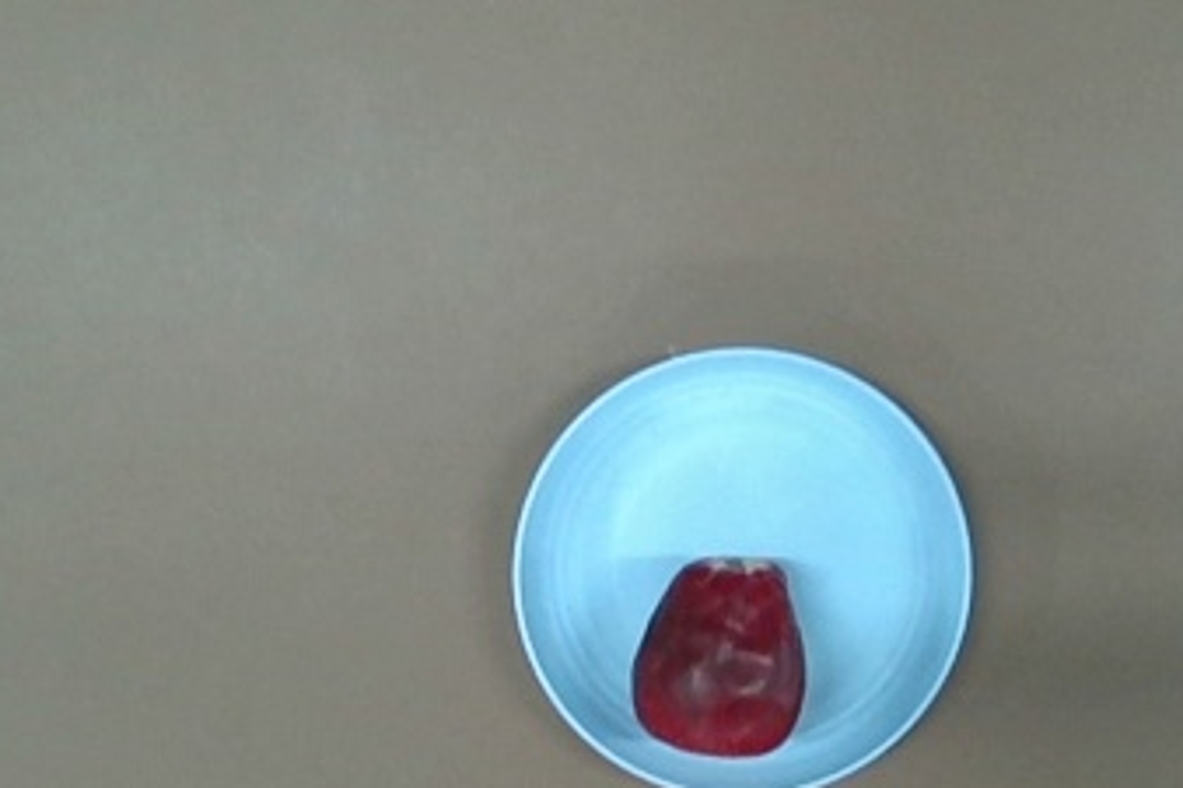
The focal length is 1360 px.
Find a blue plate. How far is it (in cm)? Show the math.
Position in the image: (715, 453)
Edge pixels: (516, 576), (971, 576)
Size in the image = 971 - 516 = 455 px
True size ≈ 19.9 cm
Depth = focal length × true size / size in the image = 1360 × 19.9 / 455 = 59.5 cm
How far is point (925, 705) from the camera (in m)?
0.596
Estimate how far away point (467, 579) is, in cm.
61.7
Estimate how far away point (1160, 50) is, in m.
0.588
